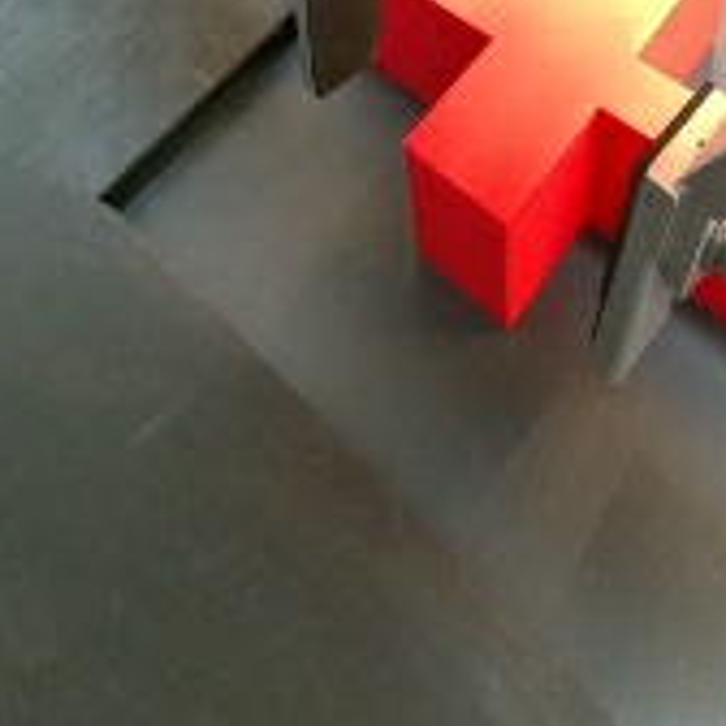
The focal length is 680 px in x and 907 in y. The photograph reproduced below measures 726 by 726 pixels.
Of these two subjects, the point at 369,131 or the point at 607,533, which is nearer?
the point at 607,533

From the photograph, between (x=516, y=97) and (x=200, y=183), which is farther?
(x=200, y=183)

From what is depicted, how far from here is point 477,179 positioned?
0.14m

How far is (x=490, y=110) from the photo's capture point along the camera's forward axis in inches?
5.90

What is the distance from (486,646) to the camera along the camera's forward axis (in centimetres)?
11.5

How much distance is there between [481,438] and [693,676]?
0.05m

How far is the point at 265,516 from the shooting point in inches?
4.55

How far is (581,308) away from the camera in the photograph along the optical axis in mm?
159

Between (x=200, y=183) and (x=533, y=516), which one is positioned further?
(x=200, y=183)

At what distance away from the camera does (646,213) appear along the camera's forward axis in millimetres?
100

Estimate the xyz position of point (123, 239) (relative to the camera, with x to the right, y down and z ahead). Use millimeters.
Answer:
(-60, -24, 177)

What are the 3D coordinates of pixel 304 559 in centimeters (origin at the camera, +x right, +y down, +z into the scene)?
(-0.9, 2.4, 11.1)

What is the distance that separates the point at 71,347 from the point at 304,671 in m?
0.07

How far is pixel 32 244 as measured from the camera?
0.15 m

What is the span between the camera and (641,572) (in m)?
0.13

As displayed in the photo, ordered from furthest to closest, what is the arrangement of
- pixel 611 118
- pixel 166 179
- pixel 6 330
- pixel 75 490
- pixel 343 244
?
pixel 166 179, pixel 343 244, pixel 611 118, pixel 6 330, pixel 75 490

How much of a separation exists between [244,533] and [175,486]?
0.041 ft

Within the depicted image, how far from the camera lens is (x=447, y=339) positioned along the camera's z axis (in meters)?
0.16

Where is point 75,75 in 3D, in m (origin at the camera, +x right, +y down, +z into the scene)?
(-0.078, -0.059, 0.189)

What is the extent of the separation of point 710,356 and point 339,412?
8.6cm

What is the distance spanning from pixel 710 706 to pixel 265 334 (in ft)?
0.38

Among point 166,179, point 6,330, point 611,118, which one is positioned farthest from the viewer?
point 166,179

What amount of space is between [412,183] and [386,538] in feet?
0.21
